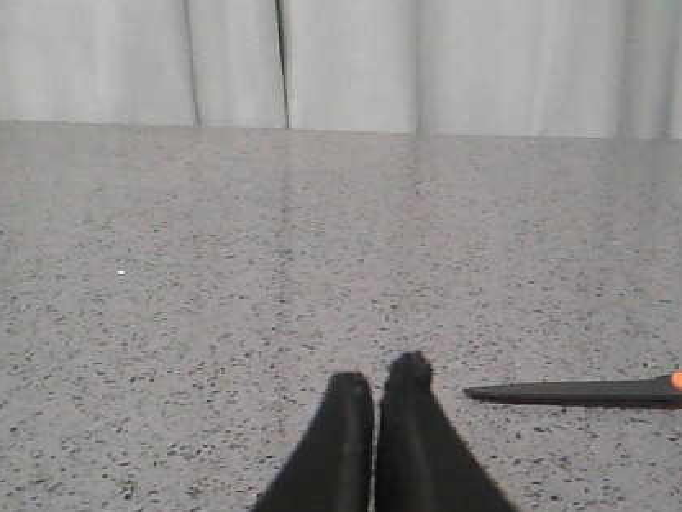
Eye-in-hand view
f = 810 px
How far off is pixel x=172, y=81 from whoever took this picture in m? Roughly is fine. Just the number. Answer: 0.62
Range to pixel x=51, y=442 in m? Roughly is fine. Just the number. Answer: 0.28
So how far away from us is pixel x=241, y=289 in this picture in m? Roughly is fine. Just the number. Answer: 0.39
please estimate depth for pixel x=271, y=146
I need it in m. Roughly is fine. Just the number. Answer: 0.60
